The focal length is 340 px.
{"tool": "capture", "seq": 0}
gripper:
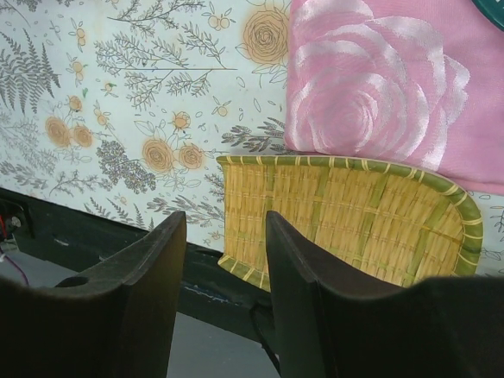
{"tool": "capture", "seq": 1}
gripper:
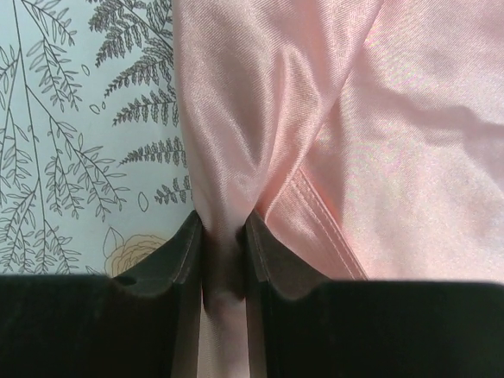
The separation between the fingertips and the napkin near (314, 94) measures 6.4 centimeters.
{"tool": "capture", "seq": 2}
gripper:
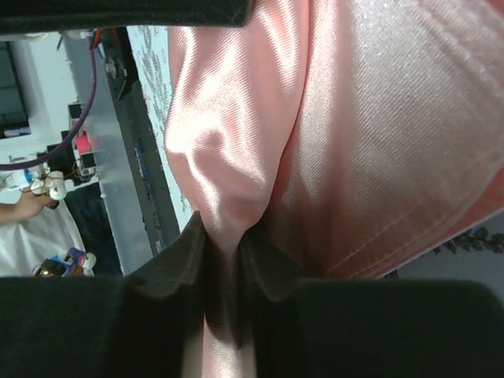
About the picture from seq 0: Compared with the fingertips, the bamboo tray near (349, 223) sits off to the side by 11.0 centimeters to the right.
